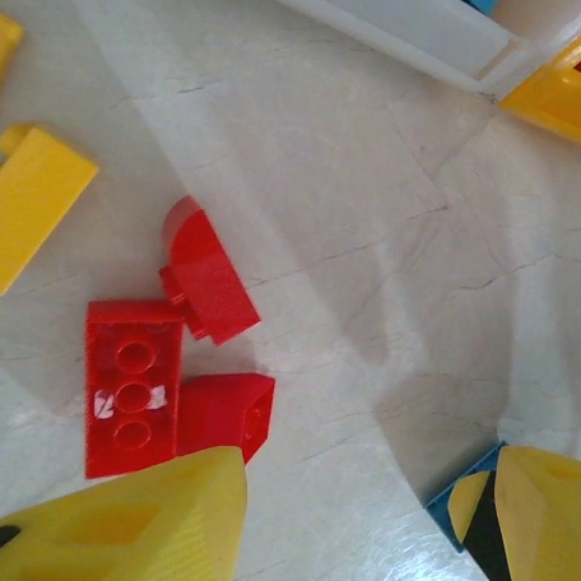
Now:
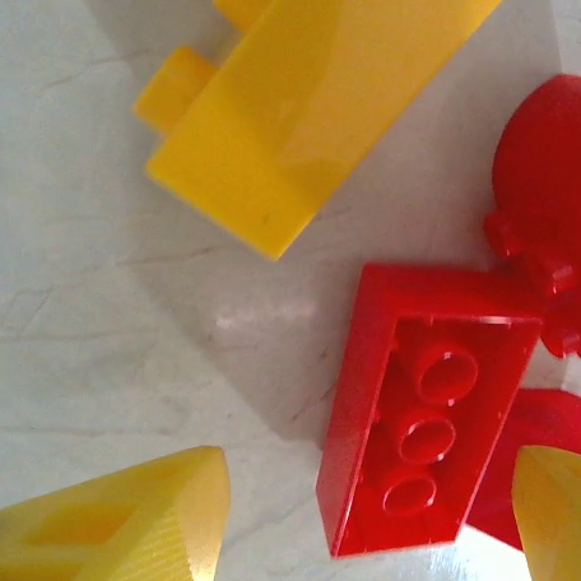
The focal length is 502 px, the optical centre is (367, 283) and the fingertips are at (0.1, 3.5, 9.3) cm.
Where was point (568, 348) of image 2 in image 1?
[202, 334]
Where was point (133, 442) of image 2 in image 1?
out of view
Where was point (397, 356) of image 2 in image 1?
[97, 347]
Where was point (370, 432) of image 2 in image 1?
[90, 394]
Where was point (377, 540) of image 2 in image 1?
[119, 466]
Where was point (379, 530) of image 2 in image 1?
[118, 460]
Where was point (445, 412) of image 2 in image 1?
[140, 378]
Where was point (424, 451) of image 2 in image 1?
[134, 404]
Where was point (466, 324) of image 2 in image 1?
[136, 325]
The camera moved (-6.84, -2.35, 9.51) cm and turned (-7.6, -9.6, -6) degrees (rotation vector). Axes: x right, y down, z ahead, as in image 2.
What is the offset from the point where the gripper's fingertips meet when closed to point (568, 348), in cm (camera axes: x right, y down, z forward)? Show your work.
In image 1: (202, 334)
Lens distortion: small
Without the rotation = (202, 334) rotated by (7.6, 9.6, 6) degrees = (291, 254)
Parallax in x = 291 - 568 = -277 px
Pixels from centre = 291 - 367 = -76 px
Depth = (focal length × move right - pixels from centre × move ahead) / parallax = (502 × (-6.84) - (-76) × 9.51) / (-277) = (-3433.68 - (-722.76)) / (-277) = -2710.92 / (-277) = 9.8 cm
Right of the camera = (x - centre x) × depth / focal length = (568 - 367) × 9.8 / 502 = 3.9 cm
Down from the camera = (y - centre y) × depth / focal length = (348 - 283) × 9.8 / 502 = 1.3 cm
Offset = (right, down, depth) - fingertips = (3.9, 1.3, 9.8) - (0.1, 3.5, 9.3) = (3.8, -2.2, 0.5) cm
Between the fingers? maybe
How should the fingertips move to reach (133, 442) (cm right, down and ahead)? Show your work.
In image 1: out of view, so can't triangulate
Estimated depth ≈ 11.0 cm
Right of the camera = (x - centre x) × depth / focal length = (133 - 367) × 11.0 / 502 = -5.1 cm
Down from the camera = (y - centre y) × depth / focal length = (442 - 283) × 11.0 / 502 = 3.5 cm
Offset = (right, down, depth) - fingertips = (-5.1, 3.5, 11.0) - (0.1, 3.5, 9.3) = (-5.2, 0.0, 1.7) cm
Between the fingers? no
